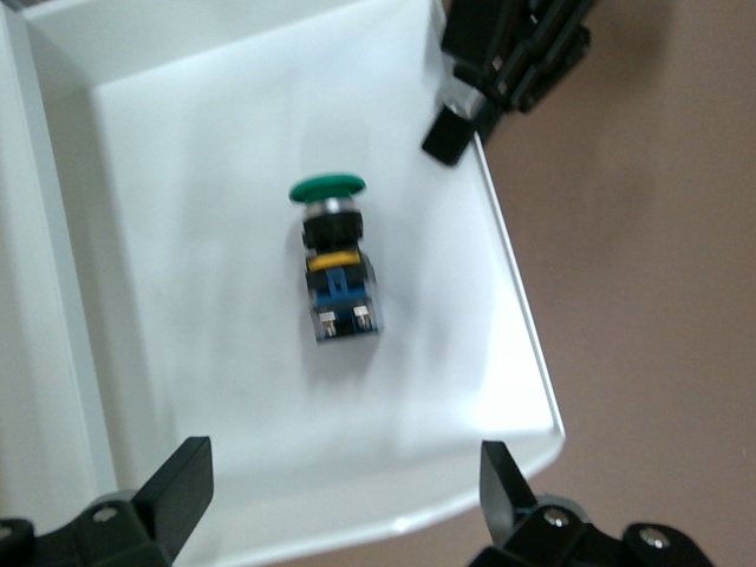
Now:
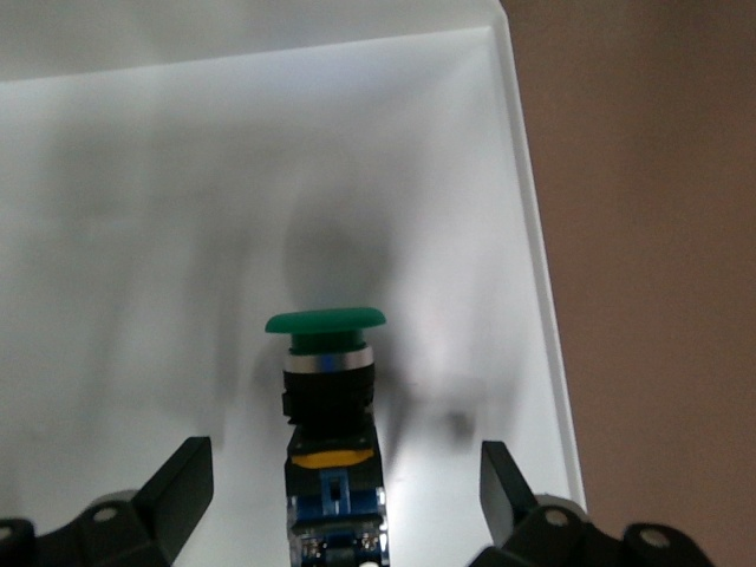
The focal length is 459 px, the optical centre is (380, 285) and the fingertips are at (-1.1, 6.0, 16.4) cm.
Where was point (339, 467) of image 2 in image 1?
[338, 267]
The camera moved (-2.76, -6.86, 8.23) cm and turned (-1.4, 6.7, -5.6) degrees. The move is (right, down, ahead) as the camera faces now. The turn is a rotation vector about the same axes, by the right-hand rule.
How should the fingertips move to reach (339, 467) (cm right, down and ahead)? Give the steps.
Same point in image 1: (338, 267)
Lens distortion: small
Without the rotation = (338, 267) rotated by (1.4, -6.7, 5.6) degrees = (286, 249)
Parallax in y = 249 - 467 = -218 px
Pixels from centre = 249 - 285 = -36 px
Depth = (focal length × move down - pixels from centre × move ahead) / parallax = (459 × (-6.86) - (-36) × 8.23) / (-218) = (-3148.74 - (-296.28)) / (-218) = -2852.46 / (-218) = 13.1 cm
Right of the camera = (x - centre x) × depth / focal length = (339 - 380) × 13.1 / 459 = -1.2 cm
Down from the camera = (y - centre y) × depth / focal length = (467 - 285) × 13.1 / 459 = 5.2 cm
From the fingertips = (right, down, depth) - fingertips = (-1.2, 5.2, 13.1) - (-1.1, 6.0, 16.4) = (-0.1, -0.8, -3.3) cm
Between the fingers? maybe
